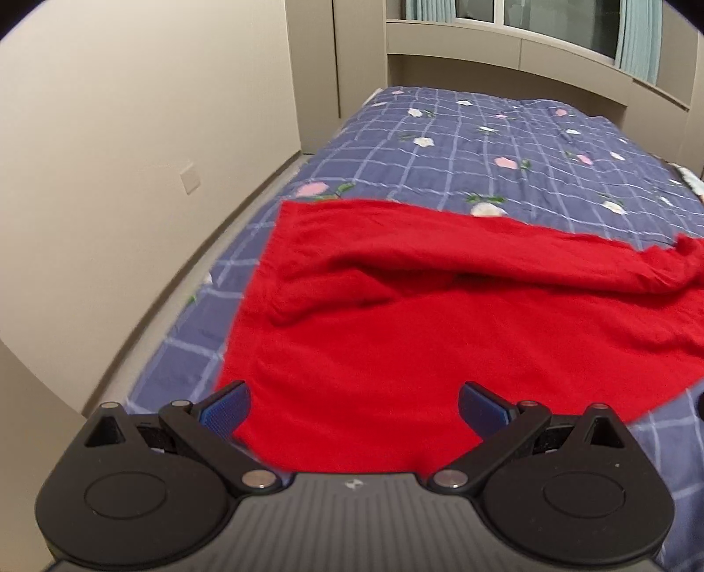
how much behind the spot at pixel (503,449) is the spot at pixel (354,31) Estimated 117.4 centimeters.
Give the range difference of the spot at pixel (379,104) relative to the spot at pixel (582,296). My estimate is 56.5 centimeters.
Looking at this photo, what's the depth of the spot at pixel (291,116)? Its depth is about 162.2 centimeters.
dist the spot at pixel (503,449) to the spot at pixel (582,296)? Just about 26.7 centimeters.
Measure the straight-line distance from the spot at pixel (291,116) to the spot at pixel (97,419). About 193.3 centimeters, straight-line.
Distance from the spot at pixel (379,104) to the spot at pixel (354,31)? Roughly 92.5 centimeters.
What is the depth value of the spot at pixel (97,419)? Somewhere near 7.1 centimeters.
